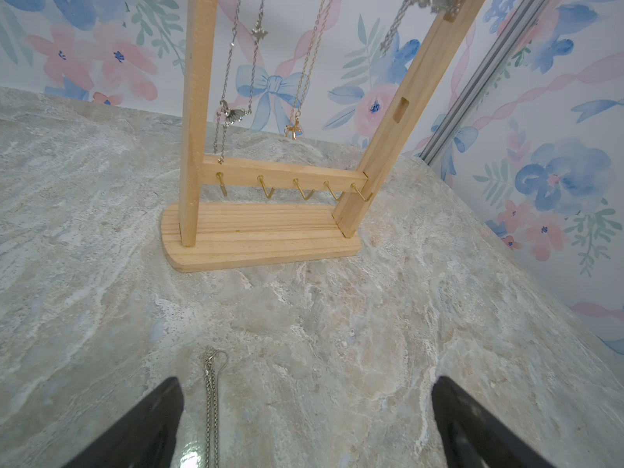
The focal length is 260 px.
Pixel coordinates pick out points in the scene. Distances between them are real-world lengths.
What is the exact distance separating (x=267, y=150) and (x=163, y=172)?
190mm

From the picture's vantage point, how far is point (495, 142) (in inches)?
25.22

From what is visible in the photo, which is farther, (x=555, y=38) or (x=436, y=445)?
(x=555, y=38)

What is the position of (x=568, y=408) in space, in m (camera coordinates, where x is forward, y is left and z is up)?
(0.325, -0.319, -0.203)

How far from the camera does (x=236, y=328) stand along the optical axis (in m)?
0.240

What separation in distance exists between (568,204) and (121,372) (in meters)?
0.753

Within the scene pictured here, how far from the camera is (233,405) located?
20.0cm

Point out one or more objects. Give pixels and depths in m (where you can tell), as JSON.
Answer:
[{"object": "loose silver chain", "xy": [210, 405]}, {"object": "marble desk", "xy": [365, 324], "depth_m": 0.297}, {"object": "jewelry display stand", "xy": [265, 234], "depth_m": 0.316}, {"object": "butterfly pendant", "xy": [233, 115], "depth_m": 0.212}, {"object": "gold cross", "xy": [294, 128]}]

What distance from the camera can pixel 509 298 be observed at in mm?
439

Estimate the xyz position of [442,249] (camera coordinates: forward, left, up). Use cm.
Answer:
(46.5, -23.1, -2.7)

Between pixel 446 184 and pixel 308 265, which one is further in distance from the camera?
pixel 446 184

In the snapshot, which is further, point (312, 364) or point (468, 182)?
point (468, 182)

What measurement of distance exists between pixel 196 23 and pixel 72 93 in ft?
1.213

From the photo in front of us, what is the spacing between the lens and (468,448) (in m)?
0.076

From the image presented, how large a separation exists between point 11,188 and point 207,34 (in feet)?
0.831

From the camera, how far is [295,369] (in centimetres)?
23.5

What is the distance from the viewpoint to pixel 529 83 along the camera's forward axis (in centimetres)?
57.9

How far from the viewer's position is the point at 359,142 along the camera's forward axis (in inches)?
26.34
